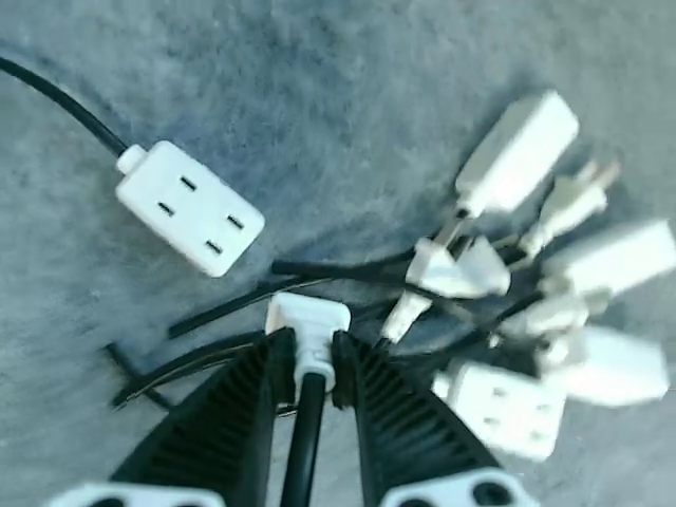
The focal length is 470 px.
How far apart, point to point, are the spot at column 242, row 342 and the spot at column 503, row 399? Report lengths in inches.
Approximately 4.3 inches.
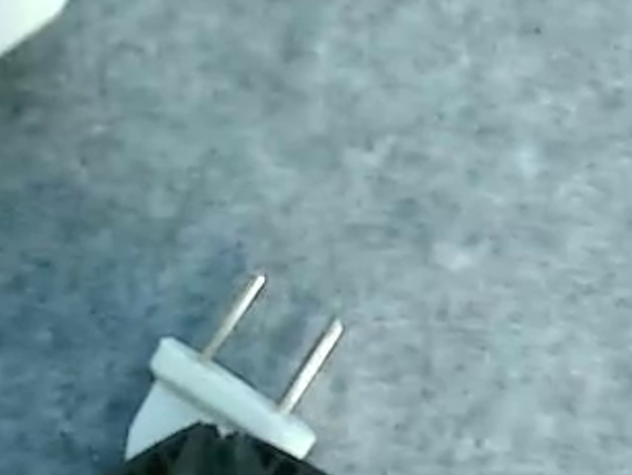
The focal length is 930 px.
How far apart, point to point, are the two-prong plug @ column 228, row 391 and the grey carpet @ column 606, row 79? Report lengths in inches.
Approximately 2.9 inches.
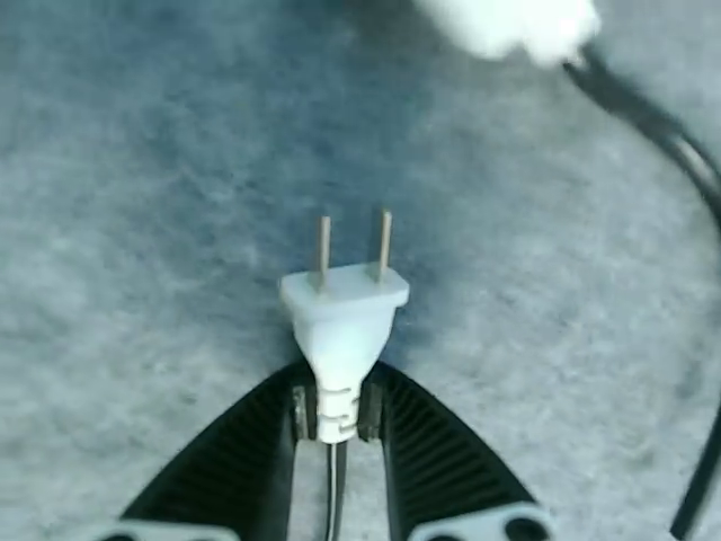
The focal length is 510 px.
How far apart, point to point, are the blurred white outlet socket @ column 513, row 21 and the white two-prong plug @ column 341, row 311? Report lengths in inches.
Approximately 2.5 inches.
